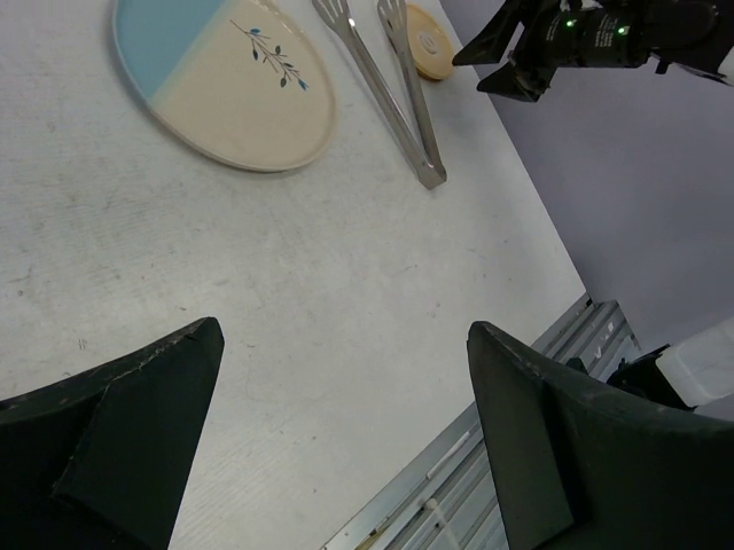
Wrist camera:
I wonder if the spot at pixel 71,122 is further away from the camera than the spot at pixel 383,364. Reply YES or NO.
NO

Estimate the distance from the camera to the spot at pixel 507,390. In meters, please. Number only.
0.109

The spot at pixel 243,468 or the spot at pixel 229,62, which one's closer?
spot at pixel 243,468

Depth estimate for the spot at pixel 298,77, please. In meters, please. Number only.
0.451

The spot at pixel 343,175 is how far from the camera, in meters? Number only.
0.459

